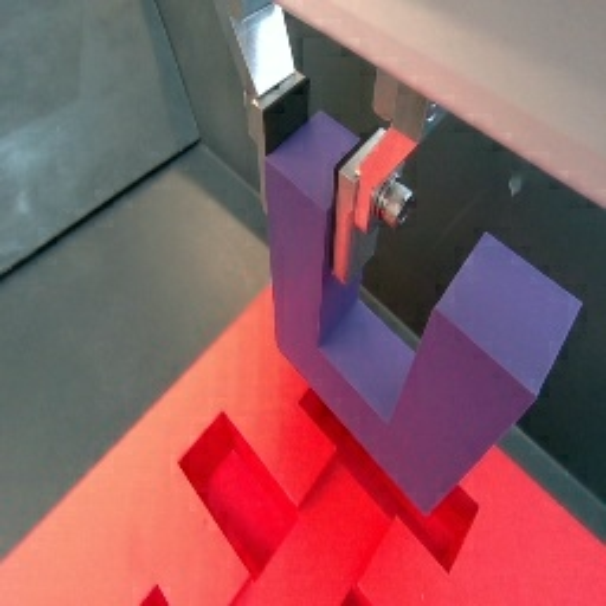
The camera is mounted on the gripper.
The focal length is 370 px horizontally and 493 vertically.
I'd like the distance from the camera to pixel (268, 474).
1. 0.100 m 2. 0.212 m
2
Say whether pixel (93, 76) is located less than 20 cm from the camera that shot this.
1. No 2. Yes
1
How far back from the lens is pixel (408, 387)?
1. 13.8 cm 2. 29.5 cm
1
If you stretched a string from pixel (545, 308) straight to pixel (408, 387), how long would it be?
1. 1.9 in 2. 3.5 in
1
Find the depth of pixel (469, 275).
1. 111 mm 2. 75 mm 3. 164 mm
1
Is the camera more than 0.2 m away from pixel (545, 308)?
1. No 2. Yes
1
